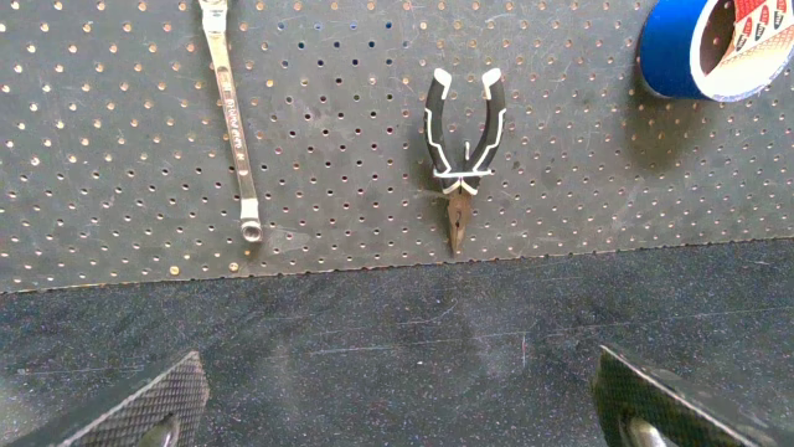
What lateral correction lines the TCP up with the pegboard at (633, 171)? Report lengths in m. 0.208 right
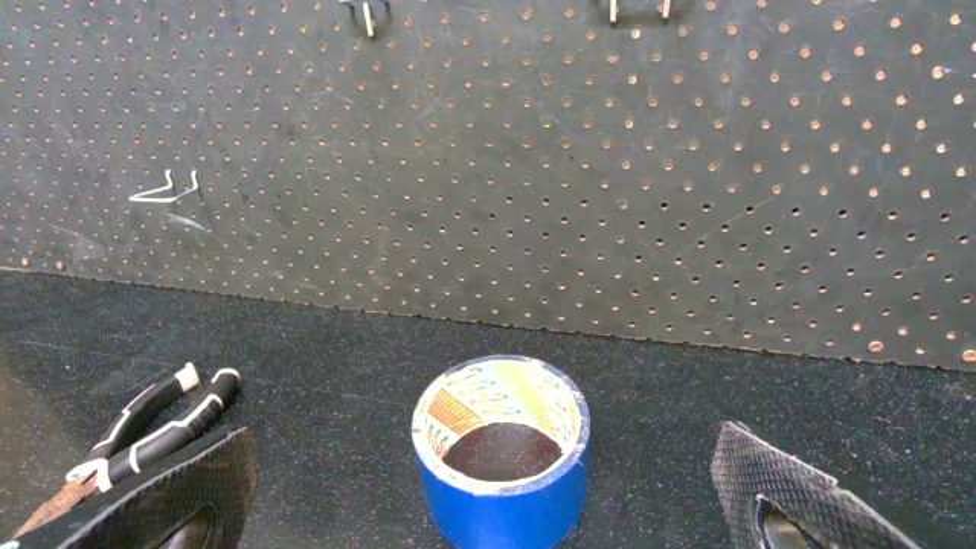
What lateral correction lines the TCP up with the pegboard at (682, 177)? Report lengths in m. 0.121 right
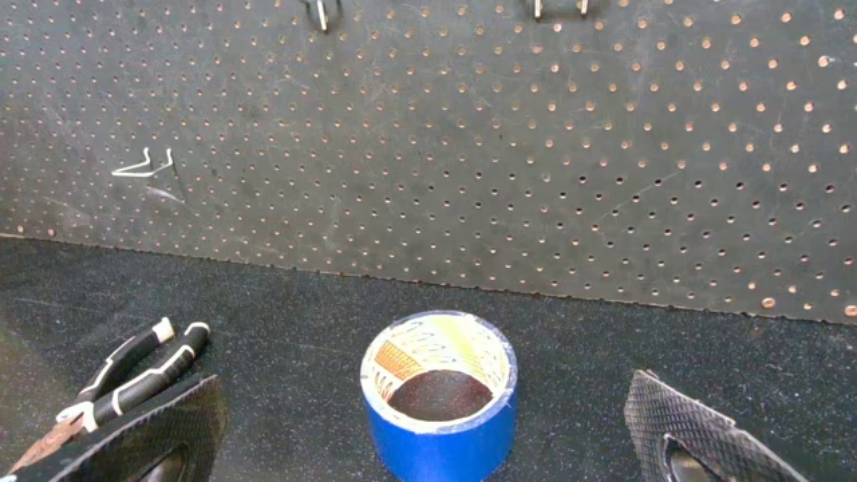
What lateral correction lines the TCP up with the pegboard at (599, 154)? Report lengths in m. 0.121 right
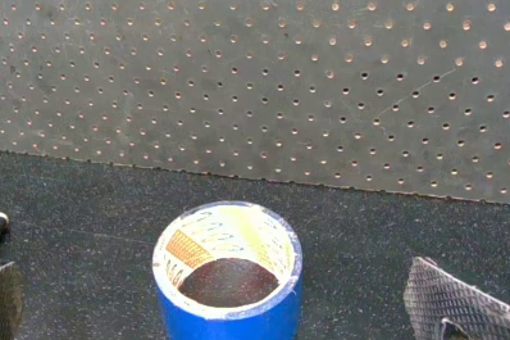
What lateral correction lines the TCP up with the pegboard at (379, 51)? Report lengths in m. 0.121 right
